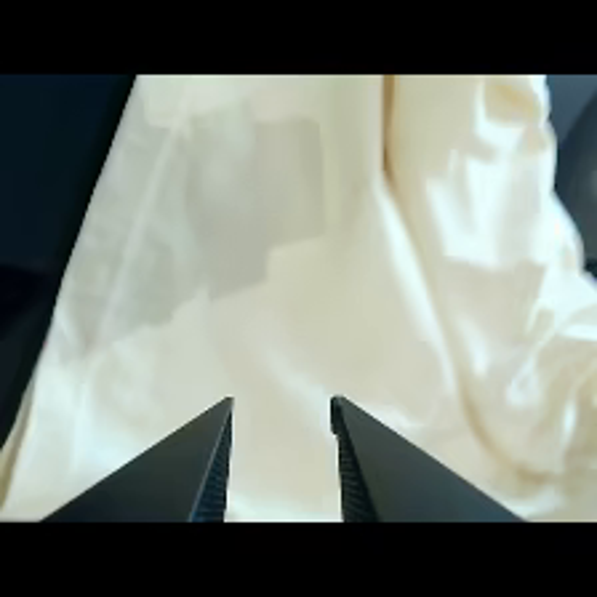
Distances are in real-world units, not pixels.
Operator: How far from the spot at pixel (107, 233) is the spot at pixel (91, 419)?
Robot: approx. 6.9 centimetres
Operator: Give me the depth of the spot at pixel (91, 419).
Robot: approx. 23.6 centimetres
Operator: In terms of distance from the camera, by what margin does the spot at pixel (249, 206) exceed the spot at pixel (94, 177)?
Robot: approx. 4.4 centimetres
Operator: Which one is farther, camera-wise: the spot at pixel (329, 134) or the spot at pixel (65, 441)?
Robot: the spot at pixel (329, 134)
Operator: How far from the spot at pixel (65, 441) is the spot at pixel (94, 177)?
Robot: approx. 9.4 centimetres
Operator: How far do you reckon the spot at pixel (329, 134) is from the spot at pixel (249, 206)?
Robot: approx. 5.4 centimetres
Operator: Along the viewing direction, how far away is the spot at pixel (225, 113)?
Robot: approx. 25.2 centimetres
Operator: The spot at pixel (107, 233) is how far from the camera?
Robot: approx. 22.9 centimetres
